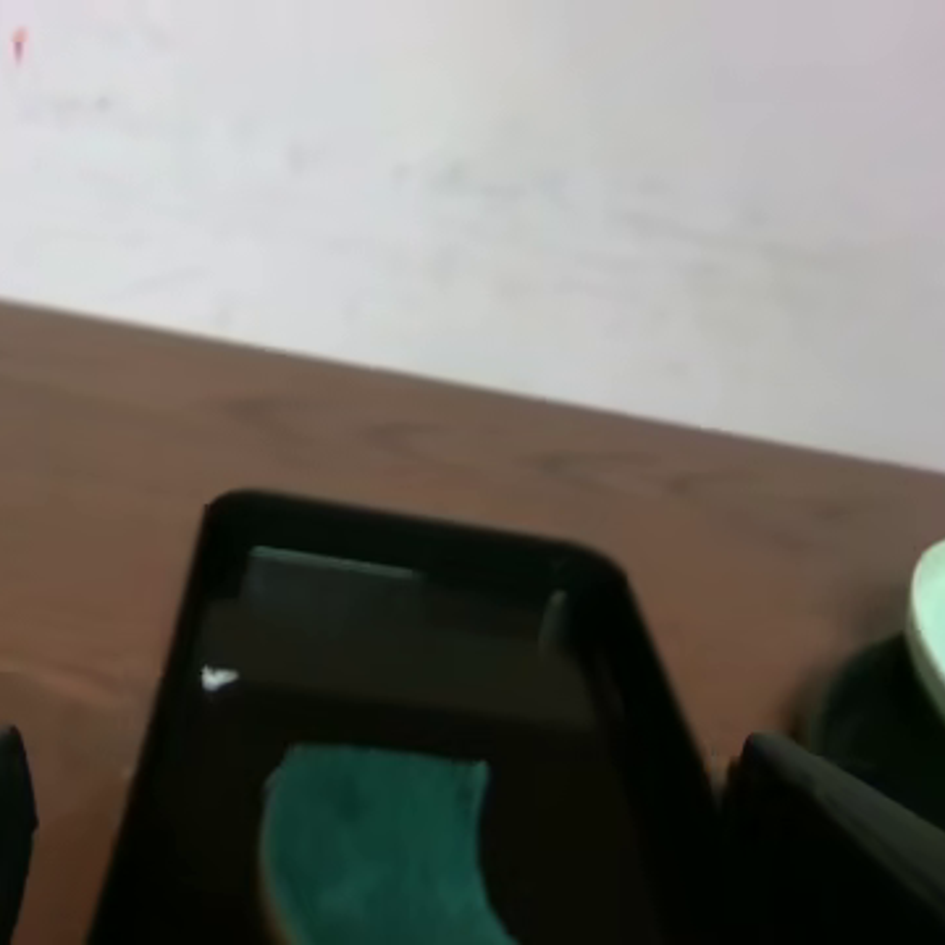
the sponge distance from fingertips: 19.3 centimeters.
